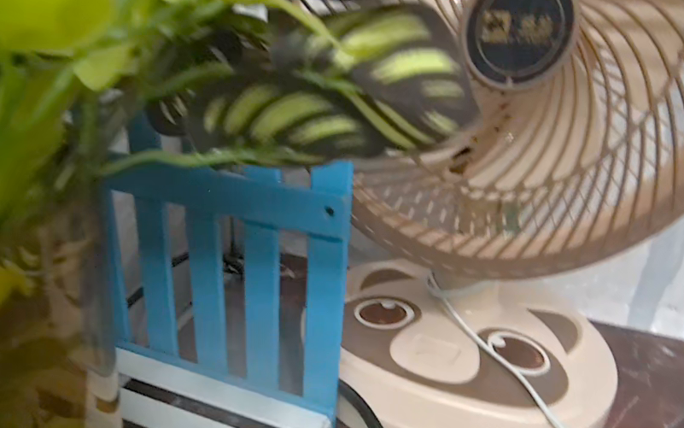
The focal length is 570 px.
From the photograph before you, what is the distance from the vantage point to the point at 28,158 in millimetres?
161

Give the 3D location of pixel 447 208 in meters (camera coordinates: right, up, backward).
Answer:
(0.054, 0.000, -0.313)

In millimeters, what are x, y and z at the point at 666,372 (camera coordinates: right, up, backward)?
(232, -110, -425)

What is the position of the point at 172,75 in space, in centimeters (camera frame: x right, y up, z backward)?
(-5.0, 3.7, -17.0)

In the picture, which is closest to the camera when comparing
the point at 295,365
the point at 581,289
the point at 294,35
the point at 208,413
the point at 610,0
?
the point at 294,35

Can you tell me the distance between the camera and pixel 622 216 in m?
0.301

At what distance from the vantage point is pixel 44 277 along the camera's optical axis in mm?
170

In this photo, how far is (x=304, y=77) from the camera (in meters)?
0.160

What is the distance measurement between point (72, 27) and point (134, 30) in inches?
1.02

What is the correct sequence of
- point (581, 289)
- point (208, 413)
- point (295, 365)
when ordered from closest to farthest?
point (208, 413)
point (295, 365)
point (581, 289)

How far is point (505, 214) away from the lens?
1.016 feet

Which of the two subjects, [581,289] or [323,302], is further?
[581,289]

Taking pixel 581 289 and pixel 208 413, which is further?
pixel 581 289

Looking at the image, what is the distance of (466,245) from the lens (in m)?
0.313

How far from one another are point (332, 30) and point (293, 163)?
1.61 inches

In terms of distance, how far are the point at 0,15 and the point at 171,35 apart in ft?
0.171

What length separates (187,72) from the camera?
0.545 ft

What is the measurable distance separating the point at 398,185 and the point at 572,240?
3.63 inches

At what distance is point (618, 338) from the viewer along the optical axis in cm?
46.1

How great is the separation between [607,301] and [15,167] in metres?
0.483

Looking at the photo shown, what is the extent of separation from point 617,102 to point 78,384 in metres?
0.272

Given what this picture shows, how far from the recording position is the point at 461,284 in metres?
0.407
